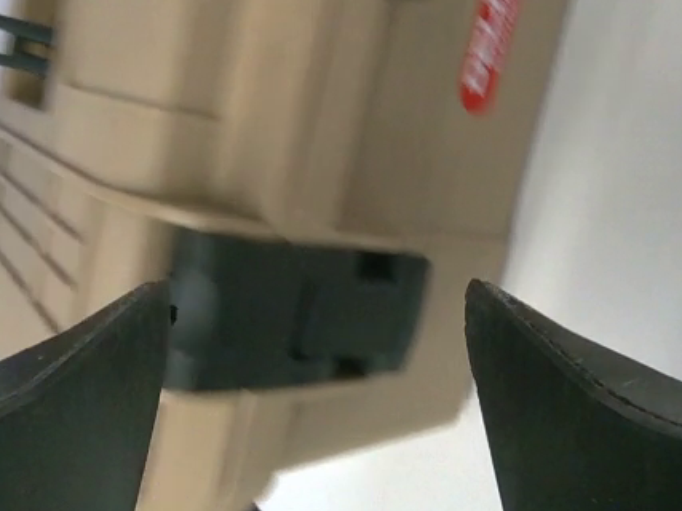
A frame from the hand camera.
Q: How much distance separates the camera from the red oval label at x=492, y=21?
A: 27.3 centimeters
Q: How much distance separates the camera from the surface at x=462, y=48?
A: 26.4 centimeters
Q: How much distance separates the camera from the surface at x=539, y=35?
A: 30.1 centimeters
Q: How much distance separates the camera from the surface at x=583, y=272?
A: 30.1 centimeters
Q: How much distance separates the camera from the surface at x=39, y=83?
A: 27.9 centimeters
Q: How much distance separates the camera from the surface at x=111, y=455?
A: 10.9 centimeters
